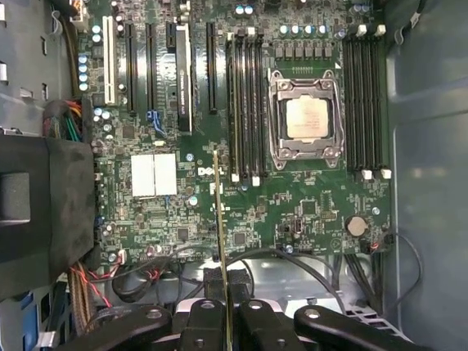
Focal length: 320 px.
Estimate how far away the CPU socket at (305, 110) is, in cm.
33.2
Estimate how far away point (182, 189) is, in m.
0.334
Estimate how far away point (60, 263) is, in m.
0.231
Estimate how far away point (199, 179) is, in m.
0.334
